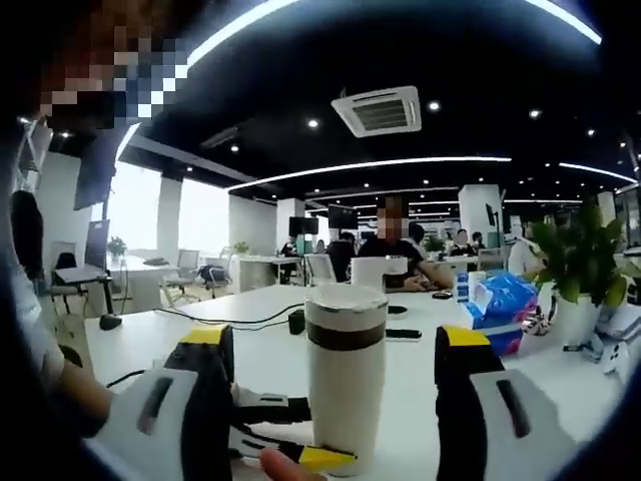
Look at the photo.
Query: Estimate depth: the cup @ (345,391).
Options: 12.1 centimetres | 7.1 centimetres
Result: 12.1 centimetres
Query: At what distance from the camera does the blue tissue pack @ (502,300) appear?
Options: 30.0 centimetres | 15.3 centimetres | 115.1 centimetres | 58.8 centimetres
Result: 30.0 centimetres
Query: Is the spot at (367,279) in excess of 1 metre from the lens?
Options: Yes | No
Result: No
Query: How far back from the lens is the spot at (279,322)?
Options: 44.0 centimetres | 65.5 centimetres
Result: 65.5 centimetres
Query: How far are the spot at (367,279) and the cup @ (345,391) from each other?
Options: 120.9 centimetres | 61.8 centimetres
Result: 61.8 centimetres
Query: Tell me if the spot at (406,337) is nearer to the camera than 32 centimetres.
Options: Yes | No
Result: No
